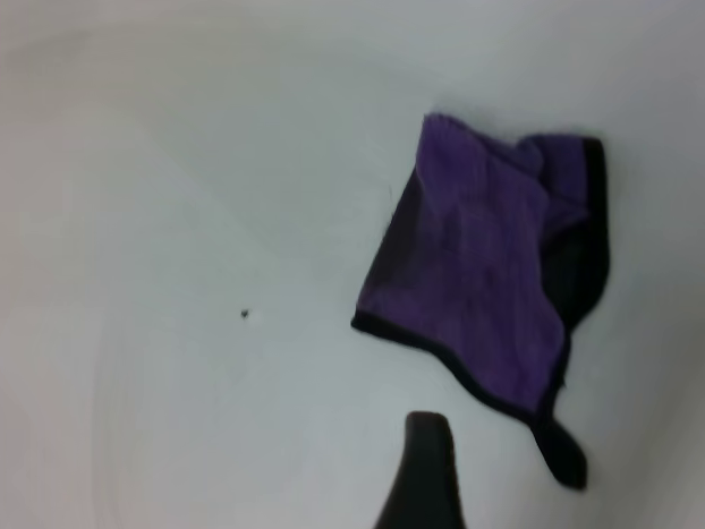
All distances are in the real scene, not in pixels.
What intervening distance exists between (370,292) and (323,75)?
106mm

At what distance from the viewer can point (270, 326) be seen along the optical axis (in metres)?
0.35

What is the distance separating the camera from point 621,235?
1.041 ft

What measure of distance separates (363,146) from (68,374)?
20.0 cm

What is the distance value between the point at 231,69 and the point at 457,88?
108 millimetres

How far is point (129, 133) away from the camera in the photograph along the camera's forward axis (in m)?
0.34

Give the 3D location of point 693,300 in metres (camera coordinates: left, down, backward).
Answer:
(-0.155, 0.017, -0.318)

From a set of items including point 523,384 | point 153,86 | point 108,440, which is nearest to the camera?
point 523,384

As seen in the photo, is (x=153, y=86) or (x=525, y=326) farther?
(x=153, y=86)

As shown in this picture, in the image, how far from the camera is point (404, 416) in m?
0.35

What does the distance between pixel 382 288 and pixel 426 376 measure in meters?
0.05

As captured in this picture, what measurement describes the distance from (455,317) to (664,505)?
13.6 cm

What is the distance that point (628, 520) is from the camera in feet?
1.10

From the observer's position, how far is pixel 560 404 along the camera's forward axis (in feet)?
1.10

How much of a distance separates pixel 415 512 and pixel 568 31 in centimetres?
26.9

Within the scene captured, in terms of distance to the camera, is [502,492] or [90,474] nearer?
[502,492]

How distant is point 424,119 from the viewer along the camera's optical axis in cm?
32.2

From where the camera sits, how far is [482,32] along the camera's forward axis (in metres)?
0.31

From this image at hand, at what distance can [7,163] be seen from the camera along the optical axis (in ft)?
1.18

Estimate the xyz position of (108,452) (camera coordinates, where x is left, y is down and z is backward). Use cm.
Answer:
(13.2, 10.2, -37.4)

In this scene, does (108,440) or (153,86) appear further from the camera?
(108,440)

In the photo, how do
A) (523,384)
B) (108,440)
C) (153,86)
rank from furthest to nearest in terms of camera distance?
1. (108,440)
2. (153,86)
3. (523,384)

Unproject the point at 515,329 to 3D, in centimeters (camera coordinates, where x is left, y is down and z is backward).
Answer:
(-7.5, 3.0, -32.0)
